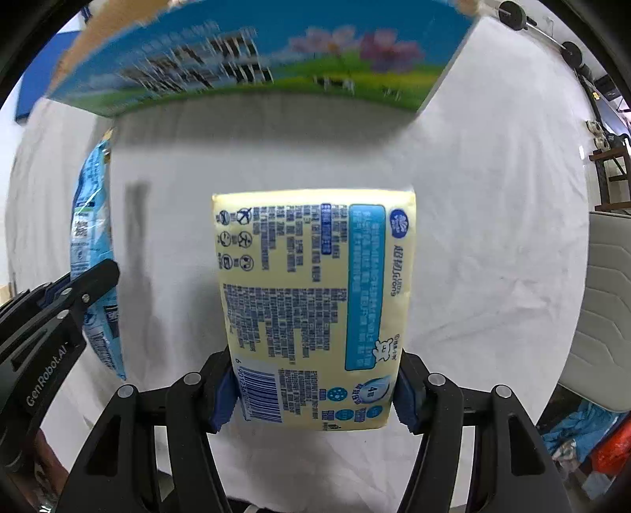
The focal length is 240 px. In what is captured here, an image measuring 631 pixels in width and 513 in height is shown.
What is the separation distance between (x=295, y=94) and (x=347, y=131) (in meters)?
0.052

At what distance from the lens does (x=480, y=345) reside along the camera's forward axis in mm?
167

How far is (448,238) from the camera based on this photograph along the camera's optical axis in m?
0.160

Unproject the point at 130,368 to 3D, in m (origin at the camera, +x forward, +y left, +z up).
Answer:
(0.204, 0.211, -0.115)

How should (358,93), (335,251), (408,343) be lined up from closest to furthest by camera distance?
(335,251) < (358,93) < (408,343)

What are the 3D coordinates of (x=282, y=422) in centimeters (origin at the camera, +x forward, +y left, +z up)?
(8.3, 1.2, -6.1)

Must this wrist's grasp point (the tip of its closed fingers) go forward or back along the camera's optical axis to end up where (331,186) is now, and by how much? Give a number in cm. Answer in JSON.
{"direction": "forward", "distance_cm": 3.3}

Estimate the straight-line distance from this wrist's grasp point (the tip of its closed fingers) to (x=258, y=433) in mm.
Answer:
154

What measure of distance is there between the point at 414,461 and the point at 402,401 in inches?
8.46

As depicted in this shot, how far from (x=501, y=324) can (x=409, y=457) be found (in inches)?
6.57

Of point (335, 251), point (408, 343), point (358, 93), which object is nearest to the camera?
point (335, 251)

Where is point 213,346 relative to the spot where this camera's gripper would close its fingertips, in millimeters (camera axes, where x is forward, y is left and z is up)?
(59, 87, -30)

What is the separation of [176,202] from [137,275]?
0.083 meters

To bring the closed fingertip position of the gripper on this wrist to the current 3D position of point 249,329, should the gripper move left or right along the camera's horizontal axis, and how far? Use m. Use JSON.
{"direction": "left", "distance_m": 0.021}

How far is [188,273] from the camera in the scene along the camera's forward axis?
0.182m

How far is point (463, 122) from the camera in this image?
0.145 m

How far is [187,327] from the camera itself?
189 millimetres

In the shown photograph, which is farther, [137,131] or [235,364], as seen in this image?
[137,131]

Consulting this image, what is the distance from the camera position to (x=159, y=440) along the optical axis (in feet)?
0.709

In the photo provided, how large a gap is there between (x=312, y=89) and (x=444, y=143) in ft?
0.353

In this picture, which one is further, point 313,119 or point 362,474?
point 362,474

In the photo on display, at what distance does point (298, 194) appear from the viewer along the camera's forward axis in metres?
0.062

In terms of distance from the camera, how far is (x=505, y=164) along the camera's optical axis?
0.476ft

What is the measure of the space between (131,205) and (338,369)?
232 mm

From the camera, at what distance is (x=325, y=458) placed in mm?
195

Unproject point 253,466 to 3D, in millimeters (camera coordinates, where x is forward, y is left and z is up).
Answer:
(206, 70, -228)

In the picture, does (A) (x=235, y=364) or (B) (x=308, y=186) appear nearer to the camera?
(A) (x=235, y=364)
